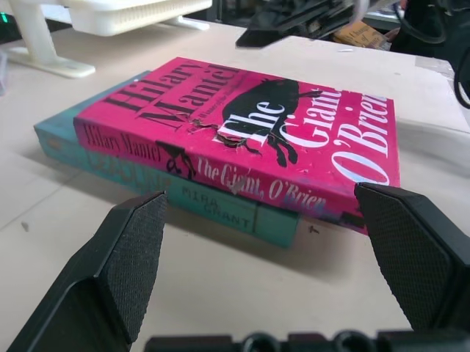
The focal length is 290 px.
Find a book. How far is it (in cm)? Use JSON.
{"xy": [289, 144], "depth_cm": 20.3}
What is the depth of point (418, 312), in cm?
6.9
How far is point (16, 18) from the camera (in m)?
0.407
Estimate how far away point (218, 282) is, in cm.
18.1
